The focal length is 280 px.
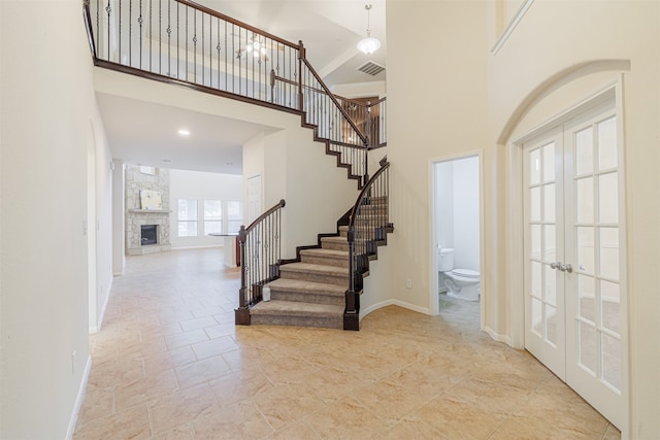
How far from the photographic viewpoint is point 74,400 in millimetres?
1876

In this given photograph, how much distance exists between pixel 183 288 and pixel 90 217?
256cm

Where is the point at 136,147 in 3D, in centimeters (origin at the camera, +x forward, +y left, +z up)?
(522, 362, 135)

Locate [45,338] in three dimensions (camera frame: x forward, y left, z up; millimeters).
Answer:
(1331, 1354, -565)

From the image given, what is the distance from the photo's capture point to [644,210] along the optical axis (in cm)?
141

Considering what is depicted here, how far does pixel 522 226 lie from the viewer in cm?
275

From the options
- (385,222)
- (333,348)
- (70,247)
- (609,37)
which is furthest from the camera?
(385,222)

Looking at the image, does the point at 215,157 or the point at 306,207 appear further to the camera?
the point at 215,157

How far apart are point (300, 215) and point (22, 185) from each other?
364cm

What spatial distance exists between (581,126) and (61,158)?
3.40m

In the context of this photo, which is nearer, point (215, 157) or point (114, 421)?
point (114, 421)

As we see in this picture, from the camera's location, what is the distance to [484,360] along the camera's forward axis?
258cm

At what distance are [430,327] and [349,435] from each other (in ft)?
6.47

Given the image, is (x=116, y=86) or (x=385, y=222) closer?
(x=116, y=86)

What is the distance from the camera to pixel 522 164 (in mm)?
2766

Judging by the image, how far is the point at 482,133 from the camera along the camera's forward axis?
10.4 feet

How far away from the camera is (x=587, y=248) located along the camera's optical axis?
1999mm

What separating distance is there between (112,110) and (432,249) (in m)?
4.45

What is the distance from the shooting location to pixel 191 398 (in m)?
2.08

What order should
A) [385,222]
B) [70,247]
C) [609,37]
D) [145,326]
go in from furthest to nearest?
[385,222], [145,326], [70,247], [609,37]

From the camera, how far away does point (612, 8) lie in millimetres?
1541

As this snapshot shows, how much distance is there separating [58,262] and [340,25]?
6221mm

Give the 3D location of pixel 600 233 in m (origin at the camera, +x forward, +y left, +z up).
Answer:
(1.88, -1.82, -0.09)
